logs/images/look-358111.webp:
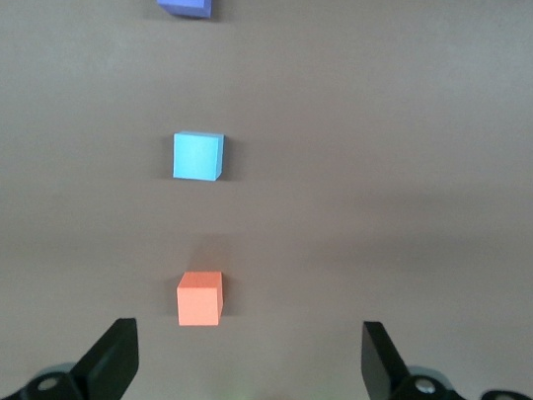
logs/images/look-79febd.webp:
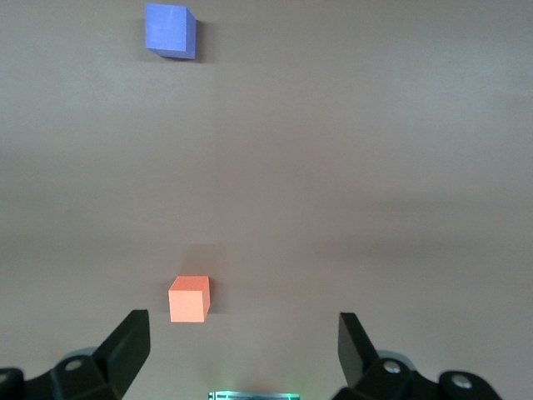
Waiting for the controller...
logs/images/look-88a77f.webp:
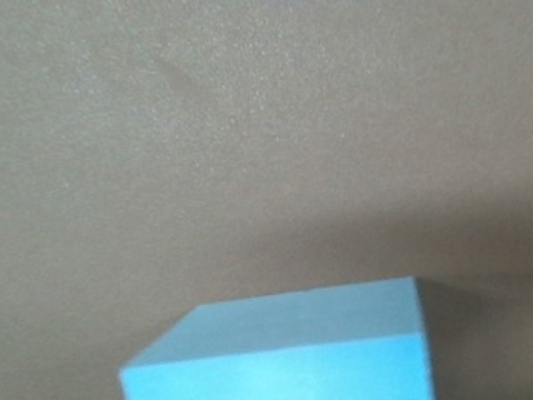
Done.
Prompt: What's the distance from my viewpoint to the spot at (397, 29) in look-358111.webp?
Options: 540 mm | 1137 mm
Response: 540 mm

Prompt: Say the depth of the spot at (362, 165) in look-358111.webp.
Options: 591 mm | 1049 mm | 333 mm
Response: 591 mm

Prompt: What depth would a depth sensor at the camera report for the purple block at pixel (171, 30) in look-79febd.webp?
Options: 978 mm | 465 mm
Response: 465 mm

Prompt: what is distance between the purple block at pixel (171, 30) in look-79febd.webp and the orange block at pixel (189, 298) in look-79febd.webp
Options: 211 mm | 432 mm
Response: 432 mm

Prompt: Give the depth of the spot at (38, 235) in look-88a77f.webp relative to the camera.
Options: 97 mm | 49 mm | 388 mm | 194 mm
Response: 194 mm

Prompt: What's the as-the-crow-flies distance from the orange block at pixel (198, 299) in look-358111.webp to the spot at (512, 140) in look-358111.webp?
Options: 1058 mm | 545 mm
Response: 545 mm

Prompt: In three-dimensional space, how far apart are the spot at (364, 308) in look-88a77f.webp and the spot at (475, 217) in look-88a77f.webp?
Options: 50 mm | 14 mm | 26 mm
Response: 50 mm

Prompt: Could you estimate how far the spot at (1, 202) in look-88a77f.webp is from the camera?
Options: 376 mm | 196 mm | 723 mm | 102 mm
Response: 196 mm

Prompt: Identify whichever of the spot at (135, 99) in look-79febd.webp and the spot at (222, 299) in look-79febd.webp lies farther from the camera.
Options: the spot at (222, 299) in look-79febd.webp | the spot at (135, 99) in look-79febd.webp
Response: the spot at (222, 299) in look-79febd.webp

